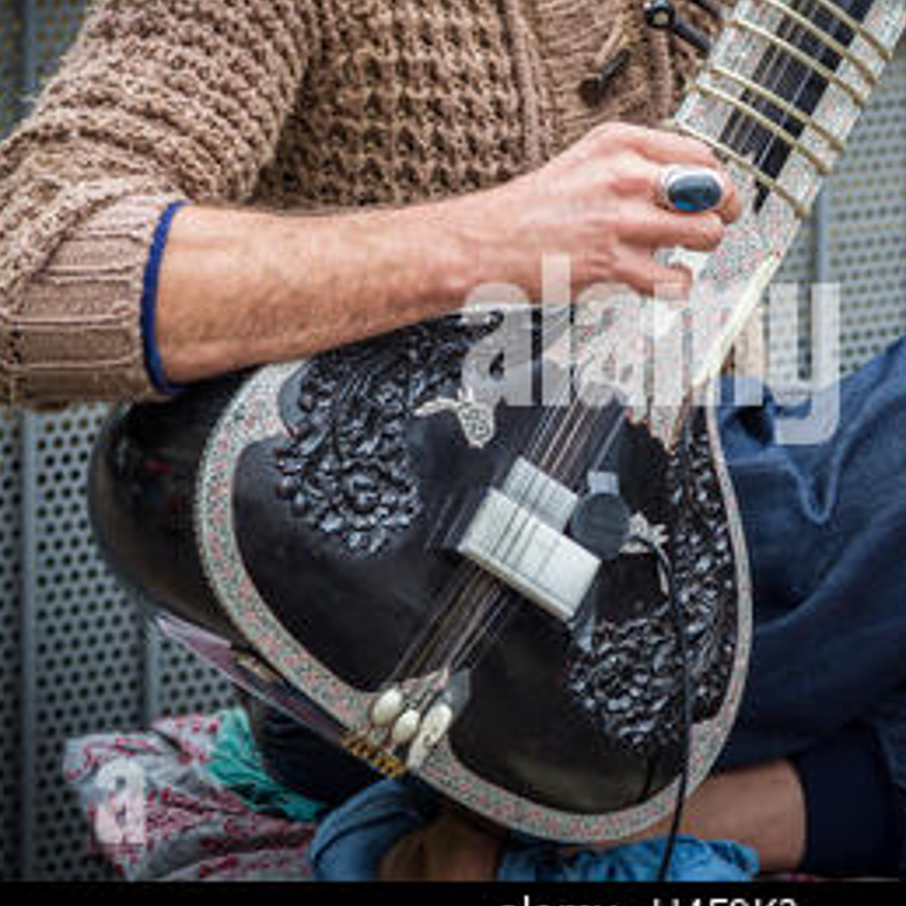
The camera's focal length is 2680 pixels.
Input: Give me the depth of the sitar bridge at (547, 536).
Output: 137.4 centimetres.
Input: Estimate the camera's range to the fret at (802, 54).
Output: 146.1 centimetres.
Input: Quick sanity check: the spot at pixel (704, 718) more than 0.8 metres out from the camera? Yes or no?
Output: Yes.
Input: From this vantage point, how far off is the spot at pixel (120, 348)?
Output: 133.7 centimetres.
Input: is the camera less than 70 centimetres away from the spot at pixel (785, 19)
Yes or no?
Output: No.
